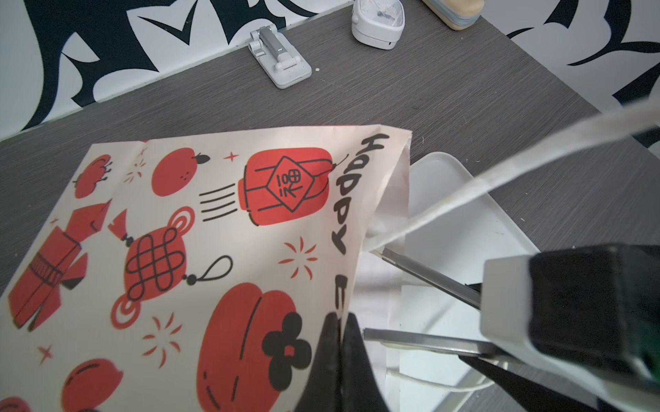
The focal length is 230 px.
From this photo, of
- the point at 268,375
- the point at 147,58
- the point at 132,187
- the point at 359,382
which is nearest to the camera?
the point at 359,382

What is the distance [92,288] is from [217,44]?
39.0 cm

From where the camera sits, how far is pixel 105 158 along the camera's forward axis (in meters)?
0.247

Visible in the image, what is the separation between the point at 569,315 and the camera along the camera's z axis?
0.215 feet

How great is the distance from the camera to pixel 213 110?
0.344 meters

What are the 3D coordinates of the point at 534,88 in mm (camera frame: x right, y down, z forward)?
(366, -191, 430)

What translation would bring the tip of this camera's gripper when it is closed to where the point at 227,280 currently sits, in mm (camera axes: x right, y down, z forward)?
(-72, 0, 57)

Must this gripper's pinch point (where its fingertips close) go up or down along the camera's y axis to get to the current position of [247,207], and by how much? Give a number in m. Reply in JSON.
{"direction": "up", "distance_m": 0.044}

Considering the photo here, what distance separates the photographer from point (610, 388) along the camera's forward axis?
0.061 metres

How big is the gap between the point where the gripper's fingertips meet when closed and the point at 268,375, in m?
0.056

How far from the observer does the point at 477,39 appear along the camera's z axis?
18.31 inches

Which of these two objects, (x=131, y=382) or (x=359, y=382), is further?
(x=131, y=382)

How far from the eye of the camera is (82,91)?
33.9 centimetres

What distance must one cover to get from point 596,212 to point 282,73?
0.514m

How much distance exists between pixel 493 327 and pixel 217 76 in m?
0.440

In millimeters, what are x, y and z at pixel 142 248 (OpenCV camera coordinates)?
(-154, 38, 181)

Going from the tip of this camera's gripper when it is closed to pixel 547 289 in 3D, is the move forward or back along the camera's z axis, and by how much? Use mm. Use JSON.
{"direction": "back", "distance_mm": 21}

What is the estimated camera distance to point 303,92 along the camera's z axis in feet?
1.223

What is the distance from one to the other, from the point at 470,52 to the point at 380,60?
0.187 meters

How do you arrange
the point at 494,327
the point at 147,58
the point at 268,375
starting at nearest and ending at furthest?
the point at 494,327
the point at 268,375
the point at 147,58

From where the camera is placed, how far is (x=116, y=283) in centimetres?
17.5

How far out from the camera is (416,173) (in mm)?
334

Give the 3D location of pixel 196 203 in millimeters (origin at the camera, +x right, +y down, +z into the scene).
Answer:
(-113, 4, 184)

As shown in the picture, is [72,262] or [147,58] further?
[147,58]

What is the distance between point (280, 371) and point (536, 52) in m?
0.716

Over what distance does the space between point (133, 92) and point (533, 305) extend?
48.7 cm
